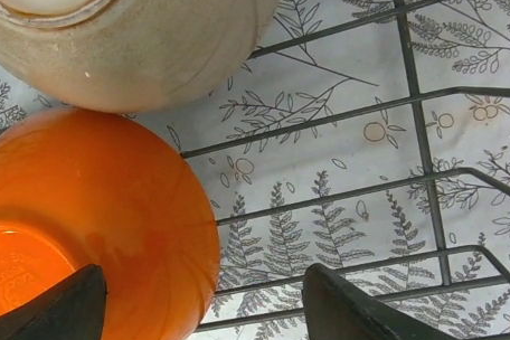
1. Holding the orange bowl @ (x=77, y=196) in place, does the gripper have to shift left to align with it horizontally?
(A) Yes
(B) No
A
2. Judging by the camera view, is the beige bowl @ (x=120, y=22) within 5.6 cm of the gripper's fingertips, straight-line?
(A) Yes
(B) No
B
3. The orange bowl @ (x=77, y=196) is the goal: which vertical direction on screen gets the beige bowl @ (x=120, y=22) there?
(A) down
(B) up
A
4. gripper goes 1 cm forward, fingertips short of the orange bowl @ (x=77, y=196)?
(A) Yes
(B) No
A
